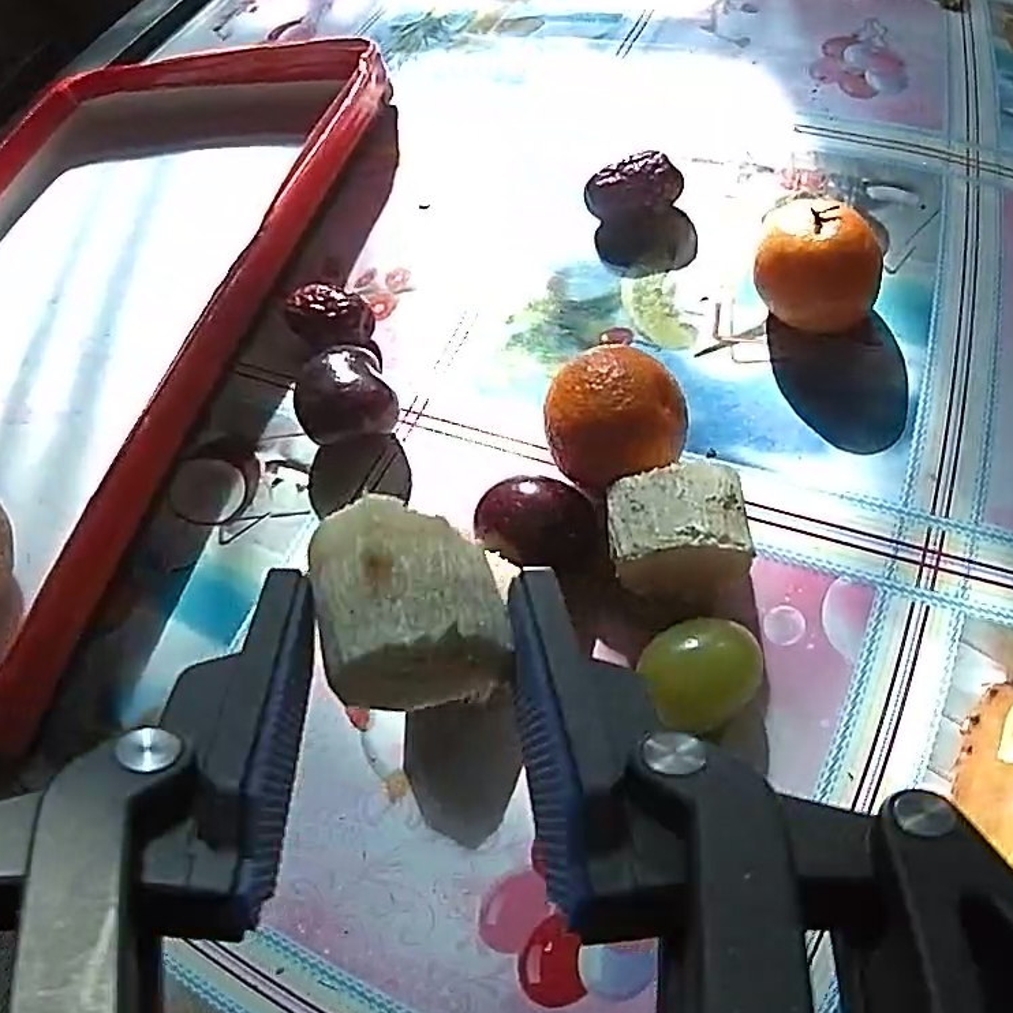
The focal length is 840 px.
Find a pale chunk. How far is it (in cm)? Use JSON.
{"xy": [410, 609], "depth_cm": 11.1}
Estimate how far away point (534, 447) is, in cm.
21.9
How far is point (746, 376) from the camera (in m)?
0.212
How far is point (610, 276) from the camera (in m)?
0.248
